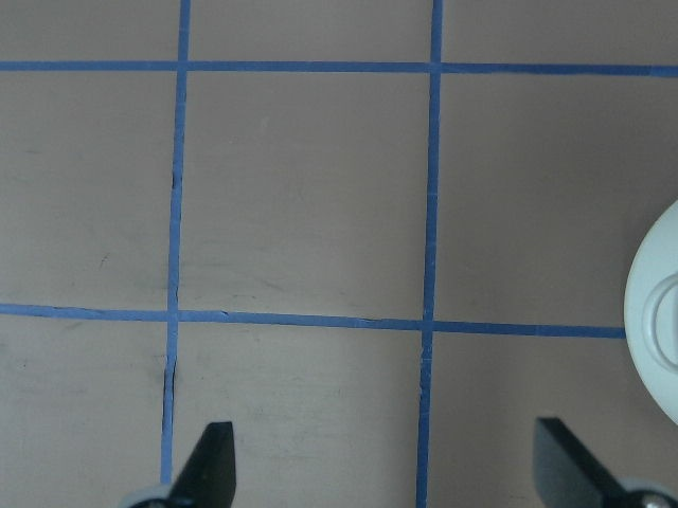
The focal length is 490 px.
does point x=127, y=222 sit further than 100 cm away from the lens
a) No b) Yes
a
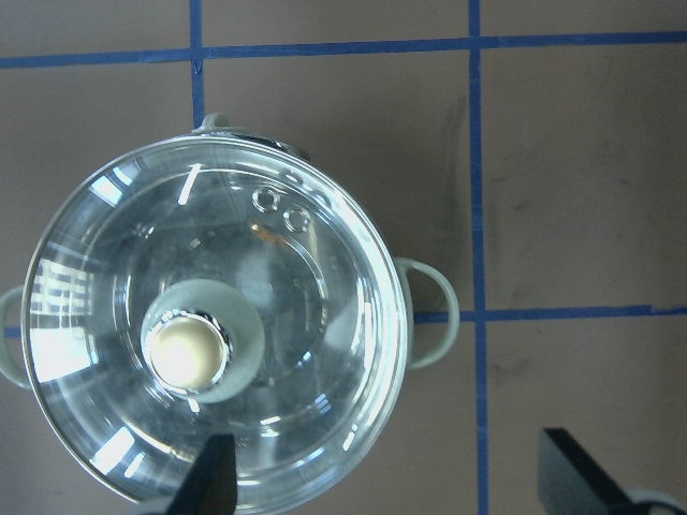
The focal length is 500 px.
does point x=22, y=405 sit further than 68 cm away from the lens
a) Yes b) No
b
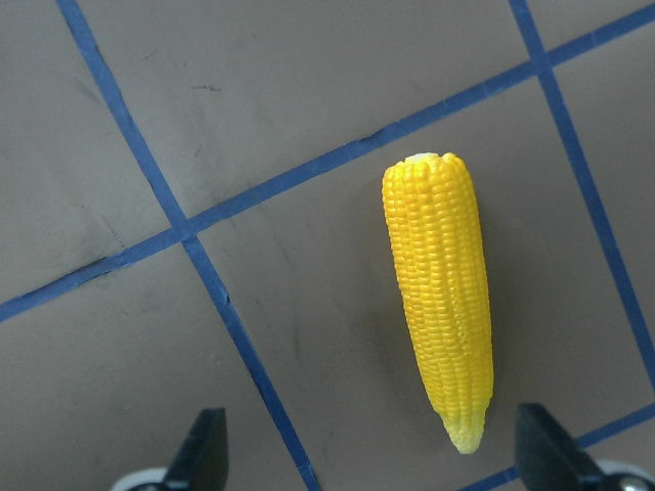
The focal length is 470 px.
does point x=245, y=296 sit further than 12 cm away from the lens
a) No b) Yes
b
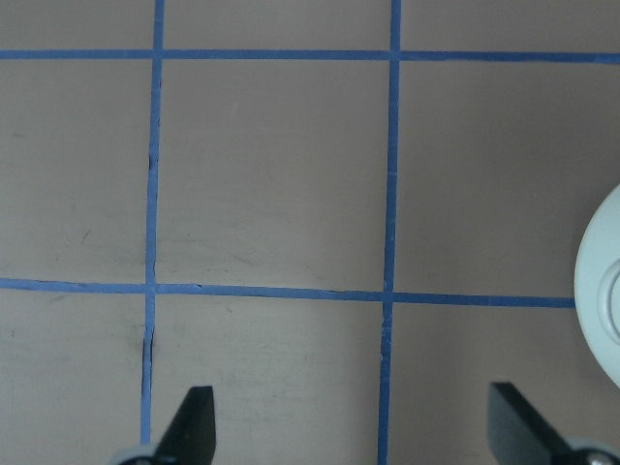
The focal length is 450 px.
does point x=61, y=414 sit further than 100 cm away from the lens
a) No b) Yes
a
